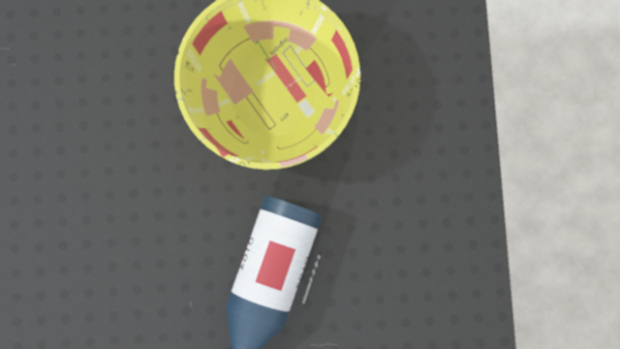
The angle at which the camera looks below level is 85 degrees.
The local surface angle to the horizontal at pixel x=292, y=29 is 57 degrees.
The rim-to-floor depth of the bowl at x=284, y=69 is 8.8 cm.
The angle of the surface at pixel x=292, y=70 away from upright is 90 degrees.
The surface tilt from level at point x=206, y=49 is 67 degrees.
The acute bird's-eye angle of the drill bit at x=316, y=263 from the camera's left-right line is 71 degrees.
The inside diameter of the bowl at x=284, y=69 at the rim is 16.6 cm.
